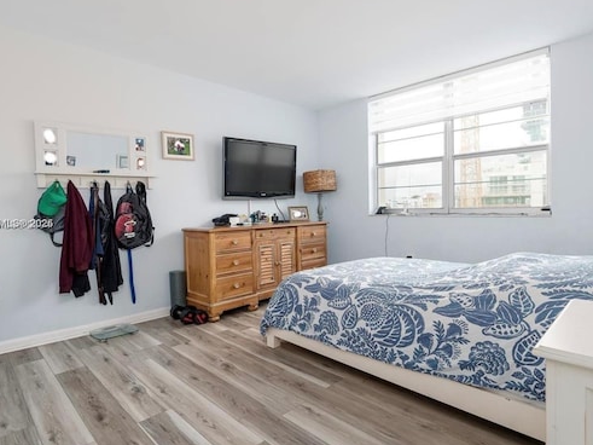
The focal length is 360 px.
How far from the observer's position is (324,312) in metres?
2.24

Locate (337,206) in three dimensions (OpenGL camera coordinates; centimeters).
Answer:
(54, 22, -480)

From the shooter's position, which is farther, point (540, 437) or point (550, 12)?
point (550, 12)

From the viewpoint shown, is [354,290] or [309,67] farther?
[309,67]

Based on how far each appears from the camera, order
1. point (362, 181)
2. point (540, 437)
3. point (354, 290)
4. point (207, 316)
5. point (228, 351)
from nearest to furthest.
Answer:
point (540, 437)
point (354, 290)
point (228, 351)
point (207, 316)
point (362, 181)

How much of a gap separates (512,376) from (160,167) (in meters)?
3.15

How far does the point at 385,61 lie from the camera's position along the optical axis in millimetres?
3346

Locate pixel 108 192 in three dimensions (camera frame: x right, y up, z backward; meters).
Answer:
(-1.62, 0.25, -3.00)

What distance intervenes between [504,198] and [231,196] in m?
2.77

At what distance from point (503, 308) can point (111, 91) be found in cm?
332

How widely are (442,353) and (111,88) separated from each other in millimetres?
3244

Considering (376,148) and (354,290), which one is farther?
(376,148)

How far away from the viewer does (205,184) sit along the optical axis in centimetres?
379

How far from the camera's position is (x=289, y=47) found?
3.03 meters

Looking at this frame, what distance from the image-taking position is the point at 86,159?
2.93 m

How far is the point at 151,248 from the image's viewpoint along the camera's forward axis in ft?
11.0

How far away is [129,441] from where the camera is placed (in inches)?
61.5

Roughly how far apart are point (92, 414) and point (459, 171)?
379cm

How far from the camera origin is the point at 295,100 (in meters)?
4.52

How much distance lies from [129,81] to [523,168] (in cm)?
375

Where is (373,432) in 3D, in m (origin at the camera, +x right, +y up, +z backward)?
(0.35, -0.96, -1.64)

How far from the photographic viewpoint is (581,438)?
792 millimetres

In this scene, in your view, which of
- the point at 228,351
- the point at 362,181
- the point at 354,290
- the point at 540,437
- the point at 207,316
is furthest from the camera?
the point at 362,181
